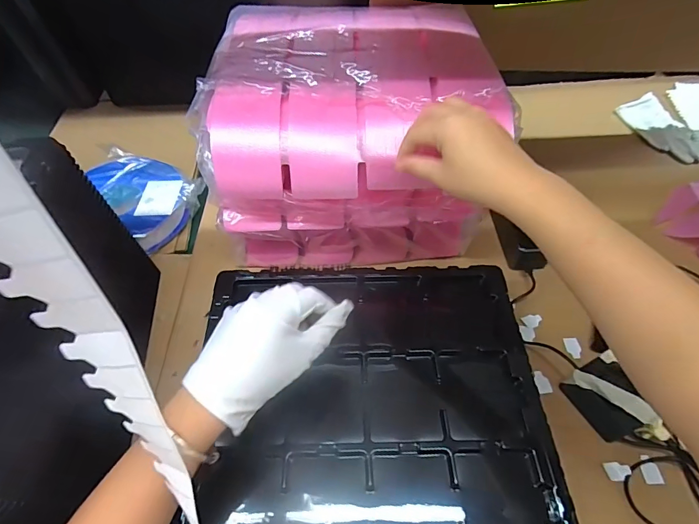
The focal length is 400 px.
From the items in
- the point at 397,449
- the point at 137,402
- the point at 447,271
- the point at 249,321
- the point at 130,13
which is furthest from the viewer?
the point at 130,13

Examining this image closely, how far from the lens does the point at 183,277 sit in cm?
59.1

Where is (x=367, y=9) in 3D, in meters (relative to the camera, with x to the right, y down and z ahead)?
(0.024, -0.341, 0.544)

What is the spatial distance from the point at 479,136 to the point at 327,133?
0.567 feet

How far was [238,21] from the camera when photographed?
532mm

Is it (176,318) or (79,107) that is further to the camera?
(79,107)

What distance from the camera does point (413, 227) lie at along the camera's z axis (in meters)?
0.585

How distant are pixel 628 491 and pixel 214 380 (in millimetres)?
443

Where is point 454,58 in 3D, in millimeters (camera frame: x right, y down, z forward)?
(122, -237, 469)

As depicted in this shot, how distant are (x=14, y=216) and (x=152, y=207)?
1.853 feet

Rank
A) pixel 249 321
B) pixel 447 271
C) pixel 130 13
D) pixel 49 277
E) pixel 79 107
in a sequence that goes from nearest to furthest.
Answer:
1. pixel 49 277
2. pixel 249 321
3. pixel 447 271
4. pixel 130 13
5. pixel 79 107

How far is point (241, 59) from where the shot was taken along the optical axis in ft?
1.513

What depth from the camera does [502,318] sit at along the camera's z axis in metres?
0.490

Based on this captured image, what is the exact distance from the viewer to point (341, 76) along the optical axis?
1.453 ft

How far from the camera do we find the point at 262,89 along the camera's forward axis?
42.8 cm

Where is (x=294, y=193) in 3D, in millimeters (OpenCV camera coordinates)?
(-60, -75, 434)

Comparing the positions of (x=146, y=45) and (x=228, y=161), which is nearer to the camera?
(x=228, y=161)

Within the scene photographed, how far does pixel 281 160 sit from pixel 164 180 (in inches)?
13.48

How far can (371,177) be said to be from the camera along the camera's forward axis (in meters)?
0.431

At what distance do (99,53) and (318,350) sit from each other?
798 millimetres

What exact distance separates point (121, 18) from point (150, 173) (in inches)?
12.35

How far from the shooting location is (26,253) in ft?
0.426

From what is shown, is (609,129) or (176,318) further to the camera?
(609,129)
